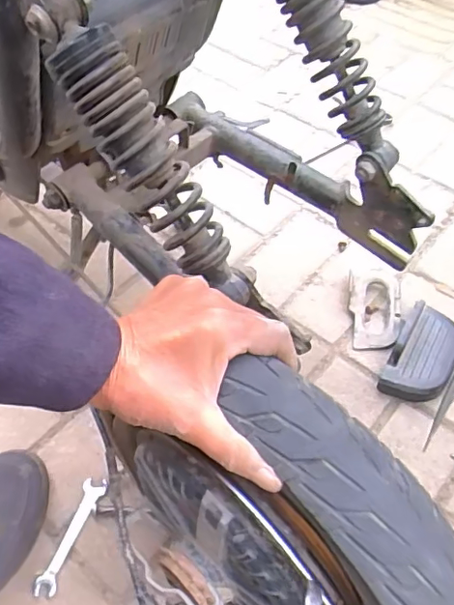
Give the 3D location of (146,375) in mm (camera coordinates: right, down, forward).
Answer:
(-46, 41, 307)

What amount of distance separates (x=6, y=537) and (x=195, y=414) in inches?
14.43

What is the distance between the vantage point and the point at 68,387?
0.295 metres

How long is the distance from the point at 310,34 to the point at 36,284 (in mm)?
321

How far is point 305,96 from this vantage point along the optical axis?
114.0cm

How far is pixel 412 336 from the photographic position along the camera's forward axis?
740 mm

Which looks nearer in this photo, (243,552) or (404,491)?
(404,491)

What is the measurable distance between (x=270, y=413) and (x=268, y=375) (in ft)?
0.080

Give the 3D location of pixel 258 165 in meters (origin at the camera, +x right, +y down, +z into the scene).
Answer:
(0.034, -0.150, 0.602)

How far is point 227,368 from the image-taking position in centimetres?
31.9

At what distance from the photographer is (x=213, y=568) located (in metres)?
0.400

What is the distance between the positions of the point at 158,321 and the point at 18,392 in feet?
0.286

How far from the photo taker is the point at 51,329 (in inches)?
11.10

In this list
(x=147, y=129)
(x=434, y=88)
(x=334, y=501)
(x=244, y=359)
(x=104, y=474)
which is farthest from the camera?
(x=434, y=88)

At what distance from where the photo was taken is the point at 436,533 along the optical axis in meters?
0.298

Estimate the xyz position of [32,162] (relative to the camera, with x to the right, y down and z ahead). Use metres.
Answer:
(-0.201, -0.144, 0.560)

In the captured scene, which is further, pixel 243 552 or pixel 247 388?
pixel 243 552

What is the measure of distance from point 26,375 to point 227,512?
0.516ft

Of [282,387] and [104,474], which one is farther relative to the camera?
[104,474]

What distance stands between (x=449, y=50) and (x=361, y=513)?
136.4 centimetres

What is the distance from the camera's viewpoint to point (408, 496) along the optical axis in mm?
299

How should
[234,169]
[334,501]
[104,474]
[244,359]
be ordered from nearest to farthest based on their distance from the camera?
[334,501] < [244,359] < [104,474] < [234,169]

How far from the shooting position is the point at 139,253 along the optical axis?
0.521 m
